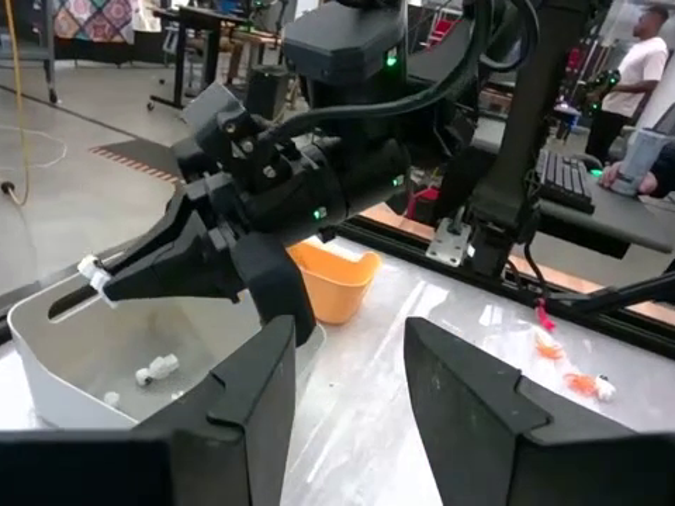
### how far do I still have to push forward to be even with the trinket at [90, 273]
Approx. 15.8 cm.

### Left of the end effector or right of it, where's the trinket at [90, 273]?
It's left for the trinket at [90, 273].

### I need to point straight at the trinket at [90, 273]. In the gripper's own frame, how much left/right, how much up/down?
The gripper should go 14.4 cm to the left and 4.8 cm down.

